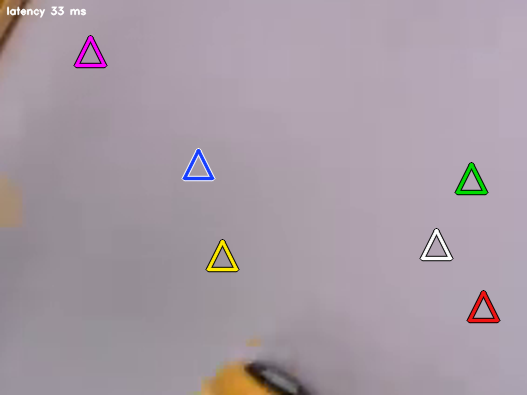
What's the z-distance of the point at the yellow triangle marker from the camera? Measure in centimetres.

The photo places the point at the yellow triangle marker at a depth of 33.7 cm.

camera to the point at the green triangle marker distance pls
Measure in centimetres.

The point at the green triangle marker appears at a camera distance of 28.0 cm.

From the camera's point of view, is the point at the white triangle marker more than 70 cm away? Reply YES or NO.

NO

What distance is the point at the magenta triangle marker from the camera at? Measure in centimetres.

Seen from the camera, the point at the magenta triangle marker lies at a depth of 44.6 cm.

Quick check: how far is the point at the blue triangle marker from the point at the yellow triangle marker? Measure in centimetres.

A straight line from the point at the blue triangle marker to the point at the yellow triangle marker would be 5.2 cm long.

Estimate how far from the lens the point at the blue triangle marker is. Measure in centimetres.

From the lens, the point at the blue triangle marker is about 36.3 cm away.

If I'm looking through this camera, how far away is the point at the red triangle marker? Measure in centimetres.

From the viewpoint of this photo, the point at the red triangle marker is 26.3 cm away.

